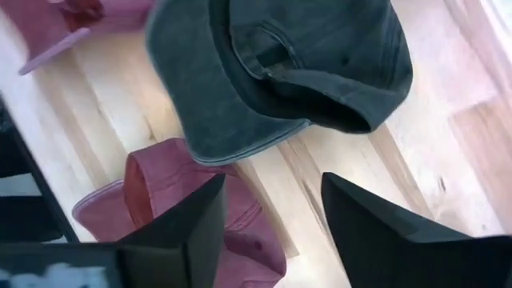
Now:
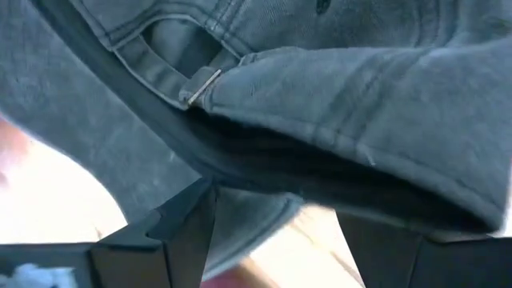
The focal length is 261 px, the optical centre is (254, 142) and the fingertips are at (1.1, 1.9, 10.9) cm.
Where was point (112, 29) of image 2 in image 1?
[237, 24]
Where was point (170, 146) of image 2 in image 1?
[238, 92]
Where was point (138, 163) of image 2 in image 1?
[210, 97]
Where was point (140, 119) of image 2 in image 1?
[226, 75]
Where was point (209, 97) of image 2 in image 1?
[282, 76]
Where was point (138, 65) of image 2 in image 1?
[240, 48]
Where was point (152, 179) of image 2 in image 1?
[216, 110]
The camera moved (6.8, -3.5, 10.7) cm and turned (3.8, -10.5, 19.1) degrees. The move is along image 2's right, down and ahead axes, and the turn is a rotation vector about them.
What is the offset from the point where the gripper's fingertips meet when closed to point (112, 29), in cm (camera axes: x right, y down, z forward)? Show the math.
Same point in image 1: (237, 24)
Lens distortion: small
Without the rotation = (237, 24) rotated by (-3.8, 10.5, -19.1) degrees = (250, 49)
Disparity in x = 250 − 112 = 138 px
Pixels from centre = 250 − 254 = -4 px
Depth = (focal length × move right − pixels from centre × move ahead) ÷ disparity = (261 × 6.8 − (-4) × 10.7) ÷ 138 = (1774.8 − (-42.8)) ÷ 138 = 1817.6 ÷ 138 = 13.2 cm
Right of the camera = (x − centre x) × depth ÷ focal length = (112 − 254) × 13.2 ÷ 261 = -7.2 cm
Down from the camera = (y − centre y) × depth ÷ focal length = (29 − 142) × 13.2 ÷ 261 = -5.7 cm
From the fingertips = (right, down, depth) − fingertips = (-7.2, -5.7, 13.2) − (1.1, 1.9, 10.9) = (-8.3, -7.6, 2.3) cm
Between the fingers? no
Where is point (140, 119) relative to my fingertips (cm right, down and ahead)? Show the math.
Same point in image 1: (226, 75)
Lens distortion: small
Without the rotation = (226, 75) rotated by (-3.8, 10.5, -19.1) degrees = (256, 98)
Disparity in x = 256 − 140 = 116 px
Pixels from centre = 256 − 254 = 2 px
Depth = (focal length × move right − pixels from centre × move ahead) ÷ disparity = (261 × 6.8 − 2 × 10.7) ÷ 116 = (1774.8 − 21.4) ÷ 116 = 1753.4 ÷ 116 = 15.1 cm
Right of the camera = (x − centre x) × depth ÷ focal length = (140 − 254) × 15.1 ÷ 261 = -6.6 cm
Down from the camera = (y − centre y) × depth ÷ focal length = (119 − 142) × 15.1 ÷ 261 = -1.3 cm
From the fingertips = (right, down, depth) − fingertips = (-6.6, -1.3, 15.1) − (1.1, 1.9, 10.9) = (-7.7, -3.2, 4.2) cm
Between the fingers? no
